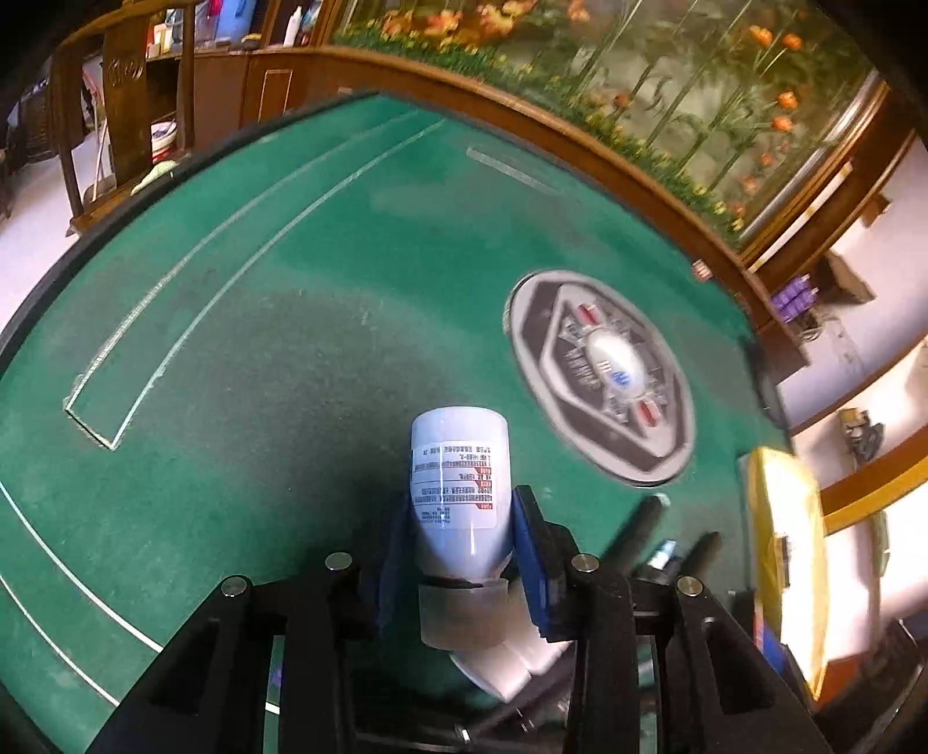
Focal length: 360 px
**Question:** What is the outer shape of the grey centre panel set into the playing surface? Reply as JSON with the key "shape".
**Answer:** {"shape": "round"}

**Question:** Between the white bottle near column 459, row 482 and the green table near column 261, row 348, what's closest to the camera? Tell me briefly.
**Answer:** I'd say the white bottle.

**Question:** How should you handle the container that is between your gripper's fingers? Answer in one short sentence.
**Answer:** Hold it with a gentle, steady grip so the plastic isn't crushed and it doesn't slip.

**Question:** narrower than 7 cm, the white bottle near column 459, row 482?
**Answer:** yes

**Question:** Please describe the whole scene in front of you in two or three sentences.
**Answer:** My black gripper is over a worn green gaming table with white outlines and a control panel in the middle, and a white labelled bottle is between its fingers. Several dark, stick-like items and a yellow object lie towards the right. Behind the table are a wooden chair, wooden furniture and a large panel decorated with plants and orange flowers.

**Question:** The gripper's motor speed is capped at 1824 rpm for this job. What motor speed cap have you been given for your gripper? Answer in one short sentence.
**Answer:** The gripper's motor speed is capped at 1824 rpm.

